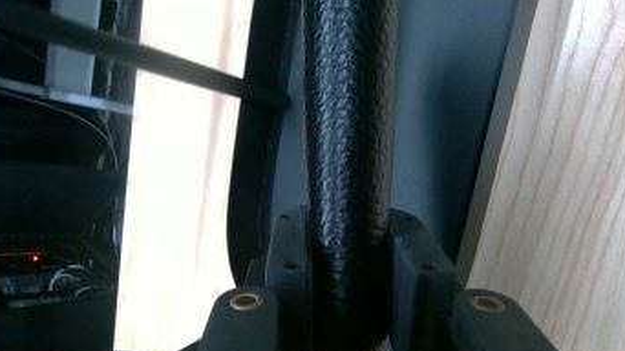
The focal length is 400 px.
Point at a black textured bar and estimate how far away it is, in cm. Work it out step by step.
Position in the image: (349, 26)
Opposite edges: (309, 216), (388, 216)
Apparent span = 388 − 309 = 79 px
Real span ≈ 1.8 cm
Distance from the camera = focal length × real span / apparent span = 400 × 1.8 / 79 = 9.1 cm
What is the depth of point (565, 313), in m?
0.17
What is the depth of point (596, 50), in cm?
16.0
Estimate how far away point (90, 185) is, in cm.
150.2
